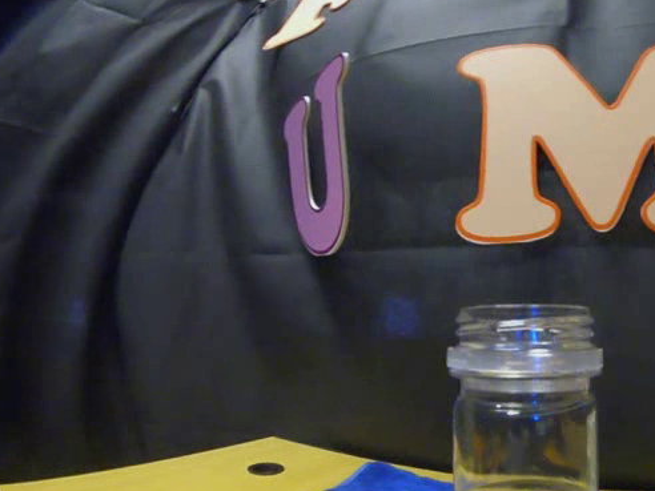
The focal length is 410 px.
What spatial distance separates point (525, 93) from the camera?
0.45 meters

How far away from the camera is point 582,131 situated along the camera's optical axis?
39.3 cm

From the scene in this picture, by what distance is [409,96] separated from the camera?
0.56m

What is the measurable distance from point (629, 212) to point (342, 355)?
444 mm

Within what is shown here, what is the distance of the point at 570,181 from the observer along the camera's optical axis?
1.292 feet

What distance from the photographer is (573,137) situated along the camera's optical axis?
399mm

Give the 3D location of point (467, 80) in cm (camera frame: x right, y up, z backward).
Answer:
(15.3, 27.6, -50.3)

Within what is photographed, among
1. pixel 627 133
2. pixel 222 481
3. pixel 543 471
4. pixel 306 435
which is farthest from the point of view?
pixel 306 435

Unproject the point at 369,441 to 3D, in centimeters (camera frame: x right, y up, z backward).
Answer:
(4.6, -32.8, -54.5)

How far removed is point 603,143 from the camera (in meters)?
0.37

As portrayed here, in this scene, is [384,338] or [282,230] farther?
[282,230]

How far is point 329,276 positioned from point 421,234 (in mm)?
163

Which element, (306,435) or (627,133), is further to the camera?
(306,435)

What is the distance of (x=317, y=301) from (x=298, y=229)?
0.445ft

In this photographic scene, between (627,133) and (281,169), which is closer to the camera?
(627,133)

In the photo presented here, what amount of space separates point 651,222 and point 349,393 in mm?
488

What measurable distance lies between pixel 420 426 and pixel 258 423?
311 millimetres

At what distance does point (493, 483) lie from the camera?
77mm

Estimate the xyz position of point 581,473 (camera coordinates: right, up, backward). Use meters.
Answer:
(0.059, -0.063, -0.068)

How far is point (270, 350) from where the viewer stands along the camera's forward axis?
25.33 inches

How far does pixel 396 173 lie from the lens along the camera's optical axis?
1.804 feet

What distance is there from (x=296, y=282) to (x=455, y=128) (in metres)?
0.35

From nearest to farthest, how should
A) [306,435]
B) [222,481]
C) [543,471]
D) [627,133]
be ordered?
[543,471], [627,133], [222,481], [306,435]
